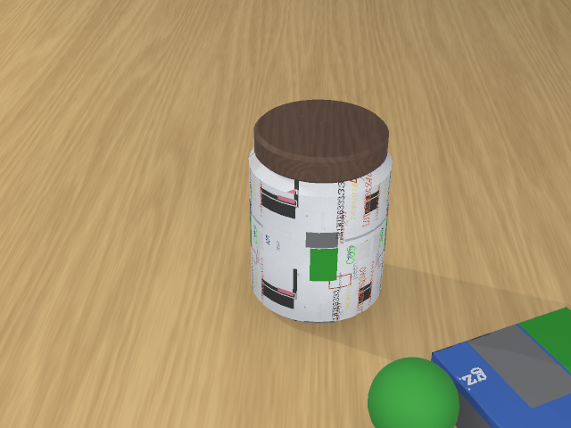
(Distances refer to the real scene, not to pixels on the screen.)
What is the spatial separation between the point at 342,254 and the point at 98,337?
0.472ft

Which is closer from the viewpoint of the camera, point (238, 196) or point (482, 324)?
point (482, 324)

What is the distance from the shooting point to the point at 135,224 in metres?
0.544

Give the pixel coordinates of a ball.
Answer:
(413, 396)

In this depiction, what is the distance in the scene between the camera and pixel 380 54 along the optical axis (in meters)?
0.803

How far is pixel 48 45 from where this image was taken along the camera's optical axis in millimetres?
818

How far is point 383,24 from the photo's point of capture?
87.7 cm

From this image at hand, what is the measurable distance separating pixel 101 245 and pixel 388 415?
241 millimetres

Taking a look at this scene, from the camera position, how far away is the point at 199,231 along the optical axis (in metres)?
0.537

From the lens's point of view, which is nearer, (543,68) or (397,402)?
(397,402)

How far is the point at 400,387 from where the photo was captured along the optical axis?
14.28 inches

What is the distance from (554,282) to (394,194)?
13.3 centimetres

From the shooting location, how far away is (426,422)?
35.8 cm

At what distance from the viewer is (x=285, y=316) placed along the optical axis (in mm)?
454

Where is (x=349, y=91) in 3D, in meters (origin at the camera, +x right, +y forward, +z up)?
(0.058, 0.728, 0.111)

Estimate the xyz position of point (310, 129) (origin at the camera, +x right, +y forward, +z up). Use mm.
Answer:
(13, 425, 45)

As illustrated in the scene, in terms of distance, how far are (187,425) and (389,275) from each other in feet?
0.546

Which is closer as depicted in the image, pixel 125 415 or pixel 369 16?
pixel 125 415
